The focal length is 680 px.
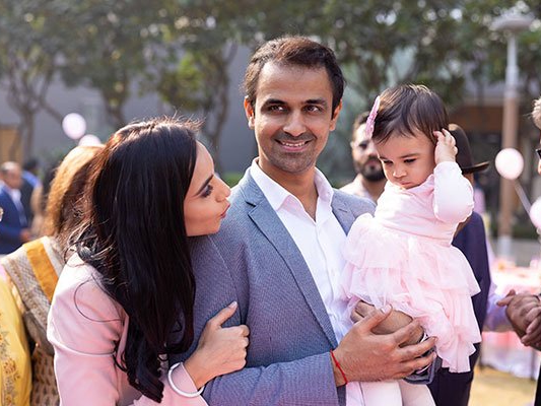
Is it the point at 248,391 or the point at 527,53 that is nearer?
the point at 248,391

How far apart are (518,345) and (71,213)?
5.64 metres

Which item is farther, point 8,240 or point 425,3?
point 425,3

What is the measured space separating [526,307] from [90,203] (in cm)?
196

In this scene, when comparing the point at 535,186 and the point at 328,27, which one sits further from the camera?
the point at 535,186

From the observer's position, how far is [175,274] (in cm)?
186

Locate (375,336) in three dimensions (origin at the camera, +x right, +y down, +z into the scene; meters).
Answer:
(0.31, 0.39, 2.01)

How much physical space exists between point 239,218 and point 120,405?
66cm

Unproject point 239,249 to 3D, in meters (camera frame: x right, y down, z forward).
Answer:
(-0.09, 0.14, 2.04)

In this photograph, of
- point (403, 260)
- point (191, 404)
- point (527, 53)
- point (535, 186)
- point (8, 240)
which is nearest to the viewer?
point (191, 404)

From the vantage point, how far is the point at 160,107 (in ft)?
64.0

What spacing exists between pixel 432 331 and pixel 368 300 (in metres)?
0.23

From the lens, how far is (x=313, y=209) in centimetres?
242

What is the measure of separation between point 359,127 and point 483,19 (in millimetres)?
10398

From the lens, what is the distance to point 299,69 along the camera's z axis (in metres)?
2.23

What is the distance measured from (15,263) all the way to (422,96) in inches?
67.7

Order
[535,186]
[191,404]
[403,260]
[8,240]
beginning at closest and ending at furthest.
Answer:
1. [191,404]
2. [403,260]
3. [8,240]
4. [535,186]

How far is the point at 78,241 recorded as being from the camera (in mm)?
1999

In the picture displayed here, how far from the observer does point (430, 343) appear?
2.12 meters

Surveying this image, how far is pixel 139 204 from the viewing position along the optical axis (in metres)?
1.85

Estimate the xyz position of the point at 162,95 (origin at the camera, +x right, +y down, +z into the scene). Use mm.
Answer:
(-2653, -2641, 16689)

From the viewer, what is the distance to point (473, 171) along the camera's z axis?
2.86 m

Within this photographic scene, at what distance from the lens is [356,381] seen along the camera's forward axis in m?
2.03
